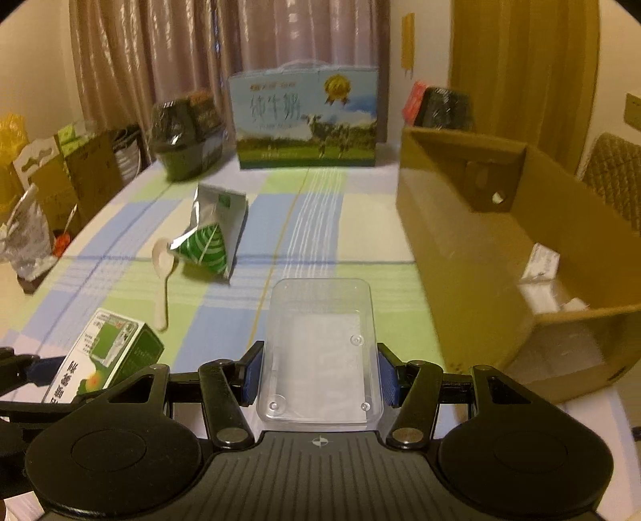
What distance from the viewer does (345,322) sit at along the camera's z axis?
136 millimetres

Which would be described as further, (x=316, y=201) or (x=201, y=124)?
(x=201, y=124)

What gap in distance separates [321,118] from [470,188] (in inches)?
11.43

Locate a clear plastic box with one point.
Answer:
(321, 349)

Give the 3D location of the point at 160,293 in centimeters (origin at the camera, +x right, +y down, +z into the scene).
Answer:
(-19.0, 1.9, 32.4)

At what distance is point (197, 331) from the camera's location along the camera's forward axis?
0.283m

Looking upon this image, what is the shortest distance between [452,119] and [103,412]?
56.3cm

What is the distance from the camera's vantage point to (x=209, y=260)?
335mm

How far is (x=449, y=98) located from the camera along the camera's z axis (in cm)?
41.6

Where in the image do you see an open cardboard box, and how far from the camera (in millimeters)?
[481, 257], 169 millimeters

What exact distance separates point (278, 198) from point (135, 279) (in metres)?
0.258

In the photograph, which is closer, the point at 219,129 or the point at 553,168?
the point at 553,168

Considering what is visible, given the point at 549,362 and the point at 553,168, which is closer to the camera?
the point at 549,362

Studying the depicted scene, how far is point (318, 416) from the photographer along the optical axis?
104 millimetres

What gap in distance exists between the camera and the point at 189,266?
362 mm

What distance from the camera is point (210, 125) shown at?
0.541 m

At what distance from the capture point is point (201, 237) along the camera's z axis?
336 millimetres

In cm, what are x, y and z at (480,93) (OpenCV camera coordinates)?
(39.6, -45.2, 55.5)

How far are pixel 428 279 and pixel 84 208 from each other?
50.34 inches
